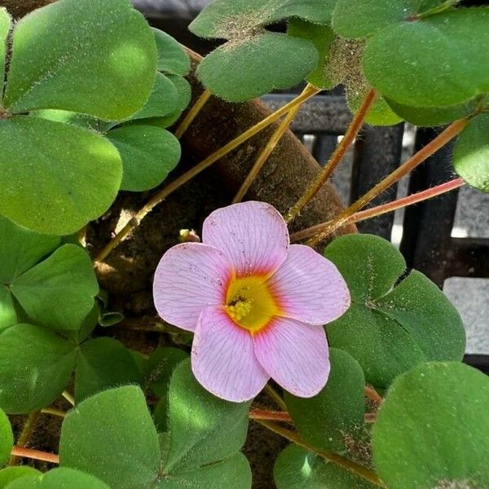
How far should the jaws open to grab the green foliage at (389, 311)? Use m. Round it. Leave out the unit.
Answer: 0.03
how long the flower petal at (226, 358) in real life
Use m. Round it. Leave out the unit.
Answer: 0.02
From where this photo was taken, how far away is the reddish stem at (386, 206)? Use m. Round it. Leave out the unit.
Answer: 0.22
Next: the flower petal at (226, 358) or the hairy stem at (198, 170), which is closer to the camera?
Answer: flower petal
